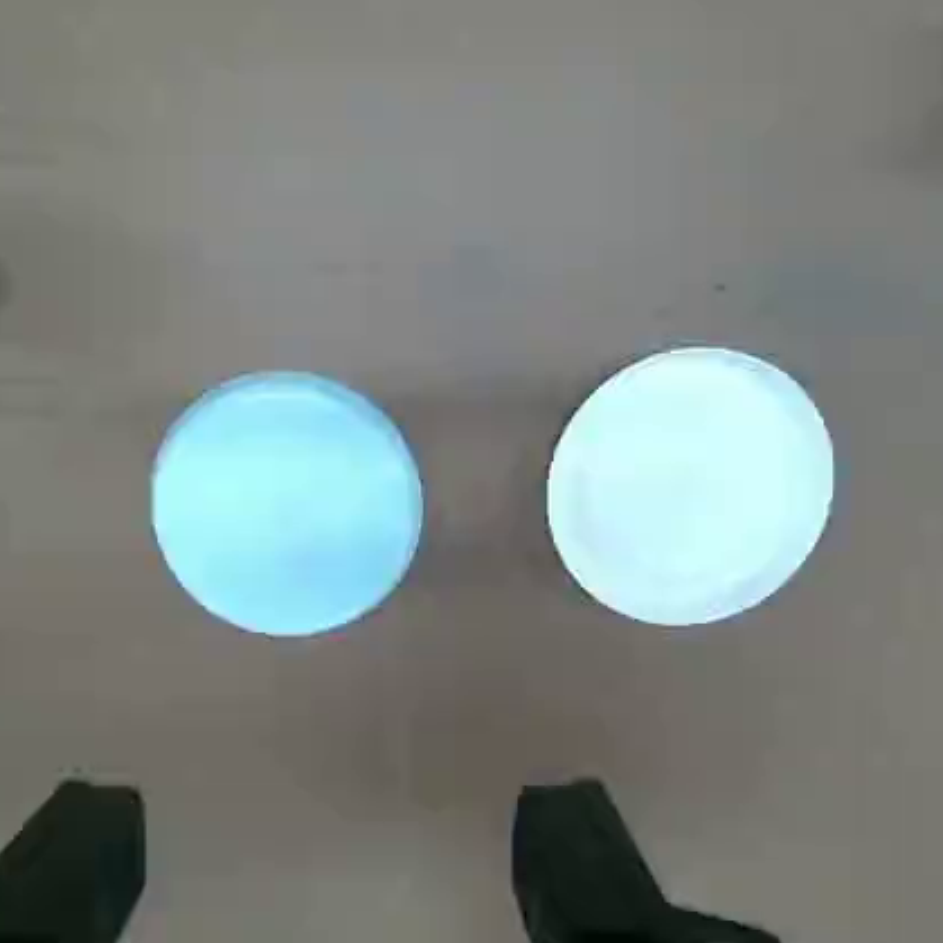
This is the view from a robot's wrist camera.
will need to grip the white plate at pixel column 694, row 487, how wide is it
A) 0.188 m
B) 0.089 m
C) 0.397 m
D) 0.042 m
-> A) 0.188 m
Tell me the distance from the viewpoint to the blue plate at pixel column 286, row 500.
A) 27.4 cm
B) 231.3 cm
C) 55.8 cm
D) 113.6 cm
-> C) 55.8 cm
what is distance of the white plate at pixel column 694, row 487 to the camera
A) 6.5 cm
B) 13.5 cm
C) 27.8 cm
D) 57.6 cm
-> D) 57.6 cm
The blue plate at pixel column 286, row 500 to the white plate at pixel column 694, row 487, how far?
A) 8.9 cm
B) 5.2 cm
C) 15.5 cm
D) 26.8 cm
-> D) 26.8 cm
